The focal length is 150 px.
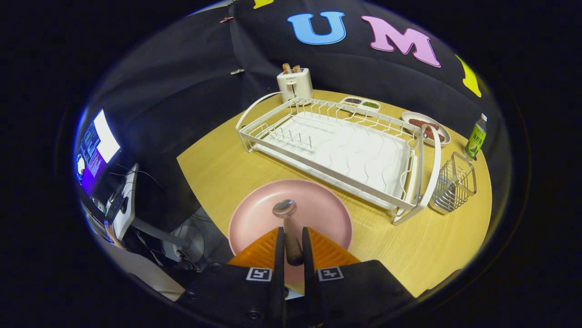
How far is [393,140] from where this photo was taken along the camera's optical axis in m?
0.317

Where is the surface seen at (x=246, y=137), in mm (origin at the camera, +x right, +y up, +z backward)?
(-112, 85, -324)

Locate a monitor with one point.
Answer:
(97, 150)

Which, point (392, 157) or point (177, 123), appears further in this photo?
point (177, 123)

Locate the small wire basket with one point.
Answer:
[452,184]

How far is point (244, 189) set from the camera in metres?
0.295

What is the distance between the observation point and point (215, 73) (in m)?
0.643

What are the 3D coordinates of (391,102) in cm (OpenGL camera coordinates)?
(47.2, 37.8, -54.1)

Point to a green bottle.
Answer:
[476,137]

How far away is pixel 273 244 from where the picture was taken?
0.103m

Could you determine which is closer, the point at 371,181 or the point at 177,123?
the point at 371,181

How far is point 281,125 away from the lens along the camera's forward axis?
1.435ft

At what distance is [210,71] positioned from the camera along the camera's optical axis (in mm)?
612

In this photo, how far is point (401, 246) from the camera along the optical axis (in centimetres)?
15.4

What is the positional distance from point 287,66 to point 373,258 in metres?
0.706

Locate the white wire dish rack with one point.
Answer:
(336, 146)

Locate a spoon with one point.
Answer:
(288, 225)

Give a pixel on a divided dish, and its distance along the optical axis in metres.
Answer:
(361, 104), 0.500 metres

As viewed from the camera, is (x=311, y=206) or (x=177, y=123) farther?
(x=177, y=123)

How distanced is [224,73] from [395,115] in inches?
39.16

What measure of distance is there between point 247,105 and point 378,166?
3.189 feet

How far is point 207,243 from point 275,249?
49.03 inches

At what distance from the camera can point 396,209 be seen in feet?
0.644
